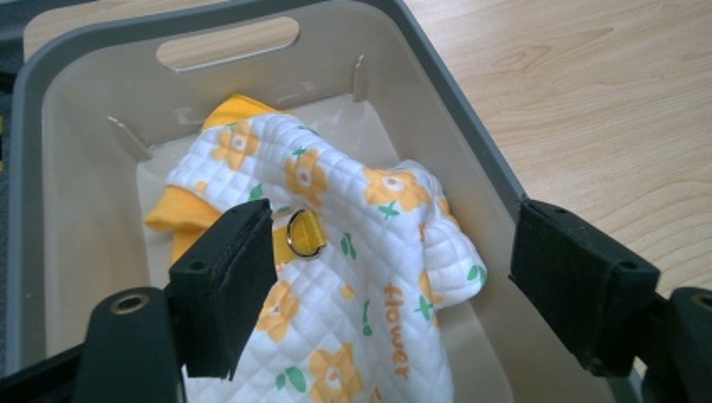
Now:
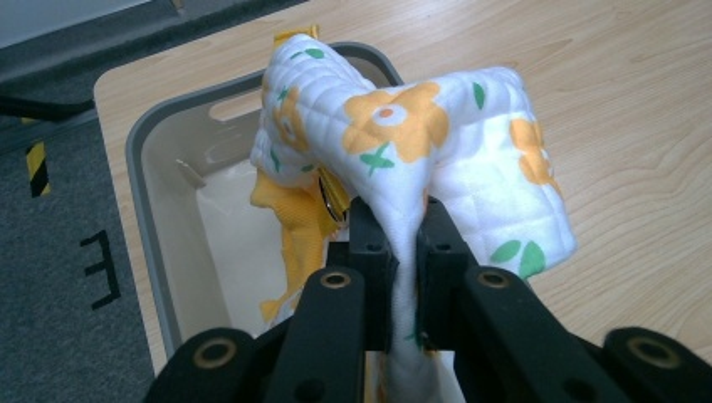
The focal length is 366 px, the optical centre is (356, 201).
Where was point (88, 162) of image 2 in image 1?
hidden
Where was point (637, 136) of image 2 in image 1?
[694, 143]
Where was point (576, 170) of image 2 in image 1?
[623, 177]
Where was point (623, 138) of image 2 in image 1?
[678, 144]
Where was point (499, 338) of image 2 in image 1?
on the gripper
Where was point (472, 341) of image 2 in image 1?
on the gripper
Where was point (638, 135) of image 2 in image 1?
[696, 141]
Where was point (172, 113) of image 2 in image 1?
[100, 46]
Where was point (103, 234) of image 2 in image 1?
hidden
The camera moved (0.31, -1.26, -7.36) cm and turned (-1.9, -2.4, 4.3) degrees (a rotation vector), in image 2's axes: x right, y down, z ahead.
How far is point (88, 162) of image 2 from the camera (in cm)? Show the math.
In image 1: hidden, so can't triangulate
Depth ≈ 104.6 cm
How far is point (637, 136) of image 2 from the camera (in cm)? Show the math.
In image 1: (694, 143)
Lens distortion: small
With the camera's turn undone = (694, 143) rotated by (1.9, 2.4, -4.3) degrees = (720, 101)
Disparity in x = 720 − 637 = 83 px
Pixels from centre = 720 − 356 = 364 px
Depth = (focal length × move right − pixels from centre × move ahead) / disparity = (366 × 0.31 − 364 × (-7.36)) / 83 = (113.46 − (-2679.04)) / 83 = 2792.5 / 83 = 33.6 cm
